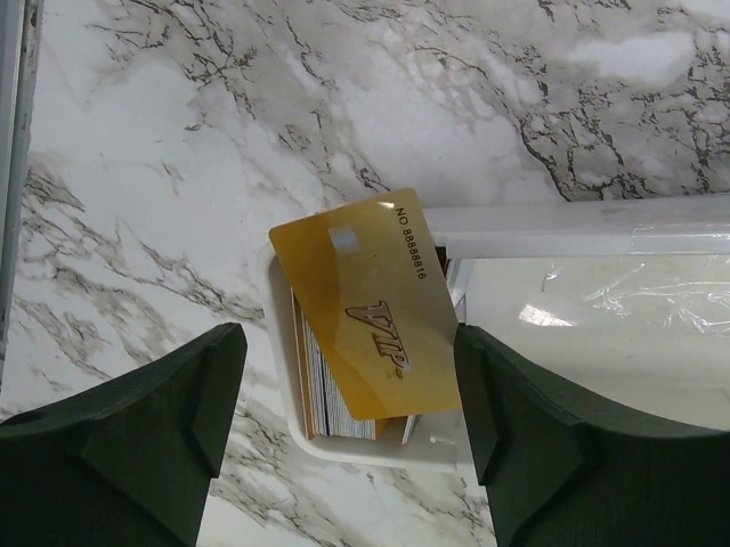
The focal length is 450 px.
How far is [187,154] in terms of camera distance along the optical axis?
22.1 cm

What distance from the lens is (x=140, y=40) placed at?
0.675 ft

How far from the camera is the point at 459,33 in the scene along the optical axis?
0.563 feet

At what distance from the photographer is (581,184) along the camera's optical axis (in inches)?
7.08

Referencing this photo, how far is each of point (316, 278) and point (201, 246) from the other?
11.2cm

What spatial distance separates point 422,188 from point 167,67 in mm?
133

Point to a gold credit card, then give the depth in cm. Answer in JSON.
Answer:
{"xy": [365, 302], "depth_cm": 15.6}

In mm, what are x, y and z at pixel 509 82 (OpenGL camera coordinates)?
(55, 77, -173)

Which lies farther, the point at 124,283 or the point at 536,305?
the point at 124,283

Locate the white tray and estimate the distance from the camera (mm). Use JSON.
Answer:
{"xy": [570, 229], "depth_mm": 133}

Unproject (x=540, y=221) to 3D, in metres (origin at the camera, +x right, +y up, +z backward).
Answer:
(0.058, 0.020, -0.152)

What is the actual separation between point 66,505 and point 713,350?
0.23m

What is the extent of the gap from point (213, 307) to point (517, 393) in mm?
200

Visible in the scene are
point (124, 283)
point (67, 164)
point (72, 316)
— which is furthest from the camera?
point (72, 316)

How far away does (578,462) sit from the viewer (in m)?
0.06

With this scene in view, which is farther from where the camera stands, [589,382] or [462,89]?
[589,382]

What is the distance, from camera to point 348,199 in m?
0.21

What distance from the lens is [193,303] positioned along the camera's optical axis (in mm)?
256

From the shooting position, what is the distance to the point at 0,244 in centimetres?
28.0
